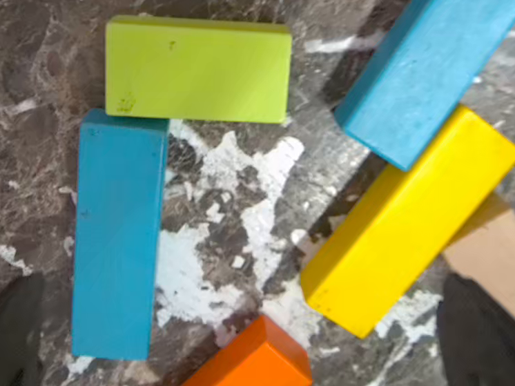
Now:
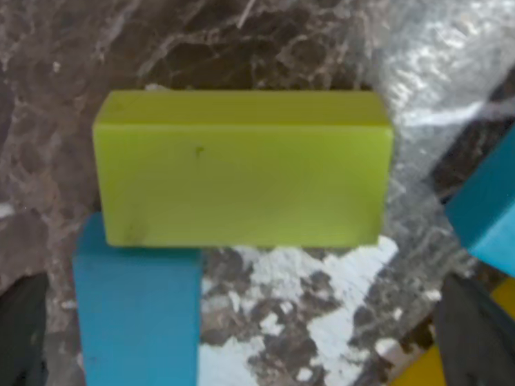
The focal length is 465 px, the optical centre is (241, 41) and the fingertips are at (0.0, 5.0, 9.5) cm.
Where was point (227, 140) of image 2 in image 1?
[191, 37]
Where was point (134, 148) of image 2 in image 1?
[130, 40]
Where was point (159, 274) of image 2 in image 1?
[139, 141]
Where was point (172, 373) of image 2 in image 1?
[141, 231]
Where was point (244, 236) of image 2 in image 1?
[199, 111]
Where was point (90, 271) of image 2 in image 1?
[92, 136]
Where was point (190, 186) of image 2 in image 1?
[164, 70]
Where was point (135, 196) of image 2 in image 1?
[128, 75]
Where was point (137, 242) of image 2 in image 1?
[127, 112]
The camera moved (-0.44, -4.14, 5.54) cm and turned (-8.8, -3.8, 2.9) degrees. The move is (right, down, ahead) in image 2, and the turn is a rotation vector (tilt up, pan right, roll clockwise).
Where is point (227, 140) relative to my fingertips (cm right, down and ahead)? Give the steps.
Match in image 1: (191, 37)
Lens distortion: small
With the camera's turn undone = (191, 37) rotated by (8.8, 3.8, -2.9) degrees = (220, -33)
Shift in y = -33 - 140 = -173 px
Pixels from centre = -33 - 41 = -74 px
Depth = (focal length * move down - pixels from centre * move ahead) / shift = (465 * (-4.14) - (-74) * 5.54) / (-173) = (-1925.1 - (-409.96)) / (-173) = -1515.14 / (-173) = 8.8 cm
Right of the camera = (x - centre x) * depth / focal length = (227 - 241) * 8.8 / 465 = -0.3 cm
Down from the camera = (y - centre y) * depth / focal length = (140 - 41) * 8.8 / 465 = 1.9 cm
Offset = (right, down, depth) - fingertips = (-0.3, 1.9, 8.8) - (0.0, 5.0, 9.5) = (-0.3, -3.1, -0.7) cm
Between the fingers? no
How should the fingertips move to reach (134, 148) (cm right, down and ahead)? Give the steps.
Match in image 1: (130, 40)
Lens distortion: small
With the camera's turn undone = (130, 40) rotated by (8.8, 3.8, -2.9) degrees = (159, -27)
Shift in y = -27 - 148 = -175 px
Pixels from centre = -27 - 41 = -68 px
Depth = (focal length * move down - pixels from centre * move ahead) / shift = (465 * (-4.14) - (-68) * 5.54) / (-175) = (-1925.1 - (-376.72)) / (-175) = -1548.38 / (-175) = 8.8 cm
Right of the camera = (x - centre x) * depth / focal length = (134 - 241) * 8.8 / 465 = -2.0 cm
Down from the camera = (y - centre y) * depth / focal length = (148 - 41) * 8.8 / 465 = 2.0 cm
Offset = (right, down, depth) - fingertips = (-2.0, 2.0, 8.8) - (0.0, 5.0, 9.5) = (-2.0, -3.0, -0.7) cm
Between the fingers? no
